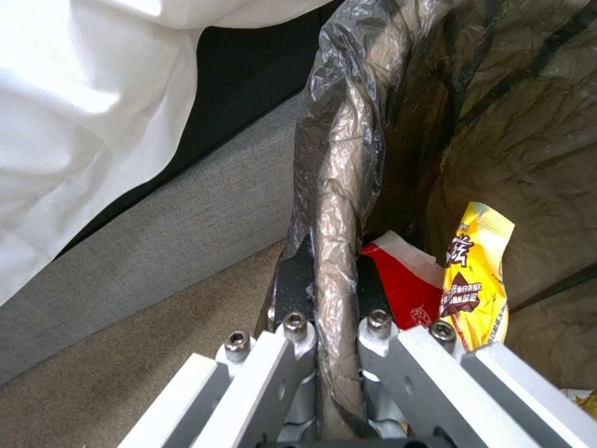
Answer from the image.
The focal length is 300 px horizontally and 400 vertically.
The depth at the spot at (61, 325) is forty-seven centimetres.
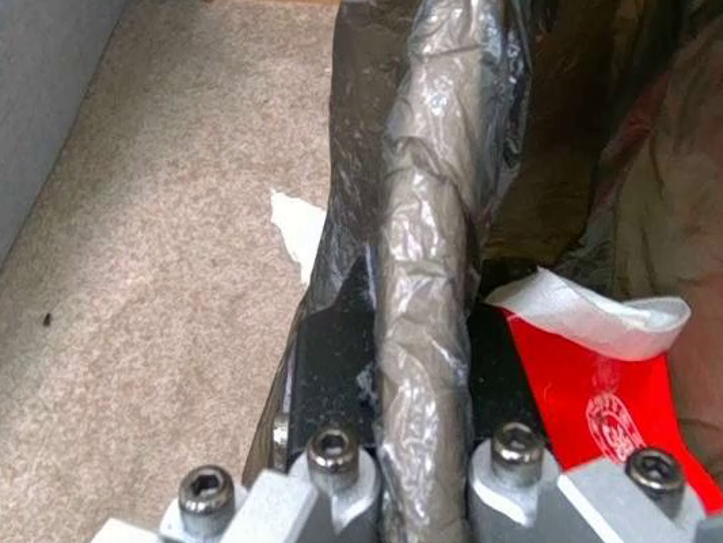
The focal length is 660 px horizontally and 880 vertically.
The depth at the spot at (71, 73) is seventy-one centimetres.
